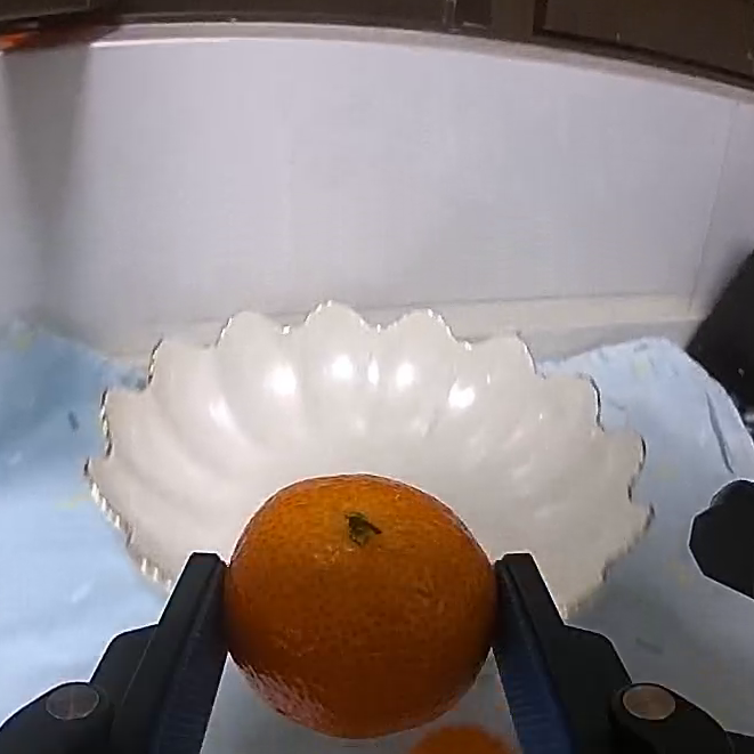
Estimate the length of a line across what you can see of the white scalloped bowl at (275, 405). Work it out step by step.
Physical size ≈ 28.0 cm
Edge pixels: (105, 432), (638, 472)
Size in the image = √((638 − 105)² + (472 − 432)²) = 534 px
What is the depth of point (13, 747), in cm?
6.5
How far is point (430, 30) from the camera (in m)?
0.464
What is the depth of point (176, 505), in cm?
36.2
